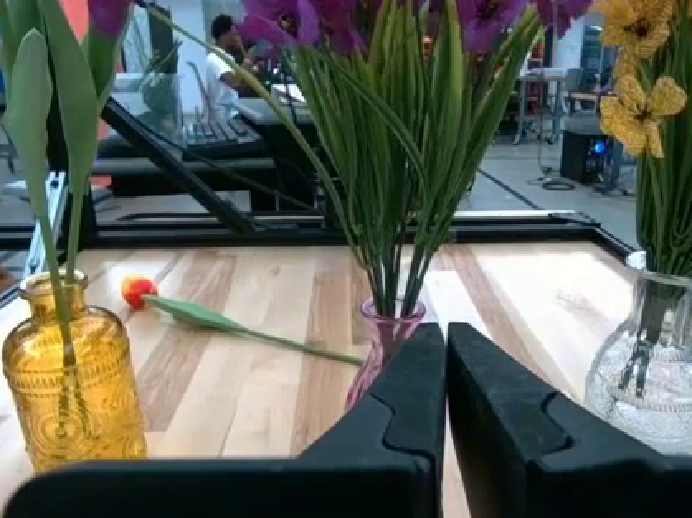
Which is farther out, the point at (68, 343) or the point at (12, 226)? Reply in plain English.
The point at (12, 226) is further.
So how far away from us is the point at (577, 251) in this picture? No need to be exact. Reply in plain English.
Estimated at 29 inches.
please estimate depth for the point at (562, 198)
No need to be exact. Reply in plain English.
Estimated at 165 inches.
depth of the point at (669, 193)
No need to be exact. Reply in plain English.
The point at (669, 193) sits about 11 inches away.
